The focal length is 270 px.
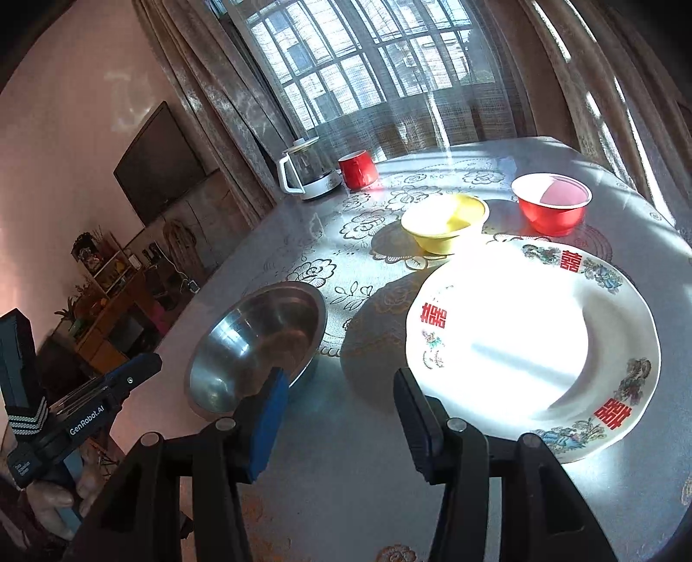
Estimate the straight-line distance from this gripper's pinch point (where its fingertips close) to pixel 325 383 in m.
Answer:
0.122

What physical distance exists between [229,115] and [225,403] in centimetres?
118.3

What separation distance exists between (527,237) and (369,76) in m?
1.090

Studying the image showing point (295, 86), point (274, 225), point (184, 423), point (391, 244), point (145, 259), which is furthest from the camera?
point (145, 259)

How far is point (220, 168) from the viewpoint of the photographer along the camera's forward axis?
1170 millimetres

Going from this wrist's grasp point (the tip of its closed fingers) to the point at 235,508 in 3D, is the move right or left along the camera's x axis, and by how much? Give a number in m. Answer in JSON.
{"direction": "left", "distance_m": 0.026}

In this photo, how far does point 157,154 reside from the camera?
4.060 feet

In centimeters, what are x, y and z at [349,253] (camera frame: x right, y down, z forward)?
(1.5, -7.6, 40.7)

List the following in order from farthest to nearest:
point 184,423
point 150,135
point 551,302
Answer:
point 150,135
point 184,423
point 551,302

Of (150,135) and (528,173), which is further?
(150,135)

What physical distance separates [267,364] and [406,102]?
1.079 meters

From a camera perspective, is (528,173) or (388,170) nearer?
(528,173)

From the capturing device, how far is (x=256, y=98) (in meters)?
0.872

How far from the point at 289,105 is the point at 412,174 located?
30.14 inches

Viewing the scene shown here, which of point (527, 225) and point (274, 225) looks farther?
point (274, 225)

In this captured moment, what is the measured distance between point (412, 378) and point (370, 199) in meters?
0.522

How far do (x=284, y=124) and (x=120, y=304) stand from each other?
2427 millimetres

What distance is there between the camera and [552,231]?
0.797 ft

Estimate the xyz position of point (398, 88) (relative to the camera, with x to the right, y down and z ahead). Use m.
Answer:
(0.246, -0.896, 0.828)

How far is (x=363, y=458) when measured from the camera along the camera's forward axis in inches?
6.90

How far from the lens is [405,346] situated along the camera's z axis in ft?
0.786

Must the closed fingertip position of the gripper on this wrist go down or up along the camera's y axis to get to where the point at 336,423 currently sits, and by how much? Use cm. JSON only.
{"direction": "down", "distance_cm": 6.5}

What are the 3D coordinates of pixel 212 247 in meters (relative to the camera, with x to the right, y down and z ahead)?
(-0.919, -0.397, 1.733)

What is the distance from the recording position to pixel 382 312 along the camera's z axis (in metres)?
0.283

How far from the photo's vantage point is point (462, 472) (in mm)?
54

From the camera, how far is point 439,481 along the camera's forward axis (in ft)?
0.210

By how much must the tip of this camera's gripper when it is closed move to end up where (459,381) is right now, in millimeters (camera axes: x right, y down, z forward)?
(73, 13, 19)
